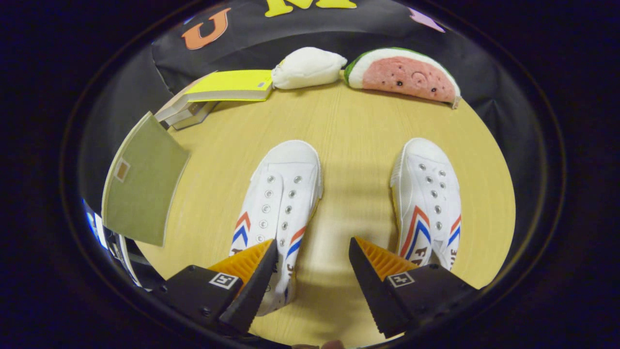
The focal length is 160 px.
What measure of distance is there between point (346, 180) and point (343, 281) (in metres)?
0.137

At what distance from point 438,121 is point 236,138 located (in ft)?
1.386

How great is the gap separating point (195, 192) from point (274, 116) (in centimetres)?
24.0

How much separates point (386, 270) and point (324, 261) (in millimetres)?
78

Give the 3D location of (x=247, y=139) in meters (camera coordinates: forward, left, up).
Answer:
(0.273, 0.128, 0.084)

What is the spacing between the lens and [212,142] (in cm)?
30.0

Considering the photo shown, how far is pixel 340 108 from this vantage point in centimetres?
27.8

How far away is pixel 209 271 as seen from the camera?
6.2 cm

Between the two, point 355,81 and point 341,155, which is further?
point 355,81

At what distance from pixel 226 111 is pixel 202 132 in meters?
0.099

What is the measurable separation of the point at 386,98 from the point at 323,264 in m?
0.379

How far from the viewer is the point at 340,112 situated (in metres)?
0.271

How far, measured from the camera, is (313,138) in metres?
0.241

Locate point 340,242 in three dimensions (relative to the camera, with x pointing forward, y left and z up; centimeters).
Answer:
(15.0, -2.7, -7.7)

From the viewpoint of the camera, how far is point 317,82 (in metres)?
0.298

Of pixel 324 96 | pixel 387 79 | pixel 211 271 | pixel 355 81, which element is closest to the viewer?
pixel 211 271

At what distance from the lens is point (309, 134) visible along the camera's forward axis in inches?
9.80

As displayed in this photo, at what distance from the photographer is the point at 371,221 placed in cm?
15.5

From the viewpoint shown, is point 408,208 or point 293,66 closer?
point 408,208

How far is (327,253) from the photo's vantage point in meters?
0.145

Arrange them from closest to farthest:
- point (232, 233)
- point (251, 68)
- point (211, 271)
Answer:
point (211, 271) → point (232, 233) → point (251, 68)

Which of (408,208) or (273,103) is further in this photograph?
(273,103)

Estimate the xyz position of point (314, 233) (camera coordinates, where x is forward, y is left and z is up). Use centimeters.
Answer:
(16.1, 0.0, -6.9)
